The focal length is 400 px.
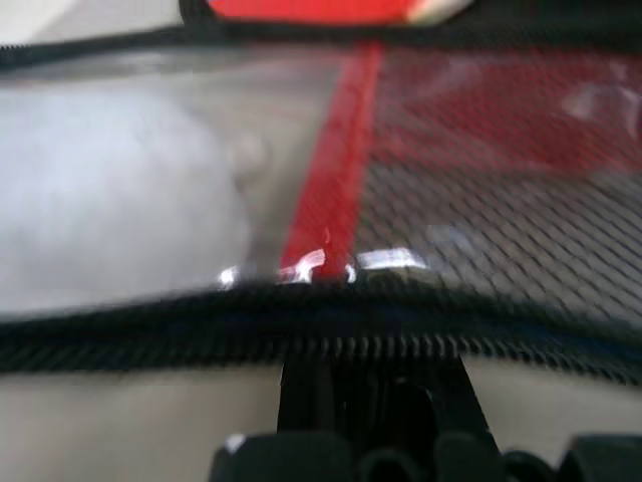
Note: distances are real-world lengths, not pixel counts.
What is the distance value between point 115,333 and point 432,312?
77mm

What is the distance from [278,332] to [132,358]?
35mm

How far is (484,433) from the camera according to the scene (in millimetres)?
61

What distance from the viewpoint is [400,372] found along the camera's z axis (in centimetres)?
7.4

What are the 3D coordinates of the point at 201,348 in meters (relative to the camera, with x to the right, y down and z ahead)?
(-0.025, 0.022, 0.084)

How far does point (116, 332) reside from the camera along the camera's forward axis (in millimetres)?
99

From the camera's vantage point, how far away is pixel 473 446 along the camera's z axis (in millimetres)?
56

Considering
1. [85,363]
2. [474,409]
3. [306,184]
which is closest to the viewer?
[474,409]

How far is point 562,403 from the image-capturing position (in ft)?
0.331

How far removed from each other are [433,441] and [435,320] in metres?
0.031

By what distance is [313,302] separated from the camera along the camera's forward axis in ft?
0.293

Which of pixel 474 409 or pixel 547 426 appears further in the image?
pixel 547 426

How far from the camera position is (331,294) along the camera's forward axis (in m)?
0.091

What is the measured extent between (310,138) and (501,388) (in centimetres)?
11.7

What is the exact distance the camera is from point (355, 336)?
8.0cm

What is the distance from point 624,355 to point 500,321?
0.034 metres

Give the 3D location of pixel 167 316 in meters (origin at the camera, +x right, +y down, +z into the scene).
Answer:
(-0.038, 0.018, 0.097)

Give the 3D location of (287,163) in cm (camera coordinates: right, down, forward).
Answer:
(-1.3, -3.2, 15.9)

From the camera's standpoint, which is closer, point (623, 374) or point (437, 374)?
point (437, 374)

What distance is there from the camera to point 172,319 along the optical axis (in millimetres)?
95

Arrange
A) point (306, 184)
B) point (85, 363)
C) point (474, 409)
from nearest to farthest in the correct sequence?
point (474, 409), point (85, 363), point (306, 184)

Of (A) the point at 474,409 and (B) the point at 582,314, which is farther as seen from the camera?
(B) the point at 582,314
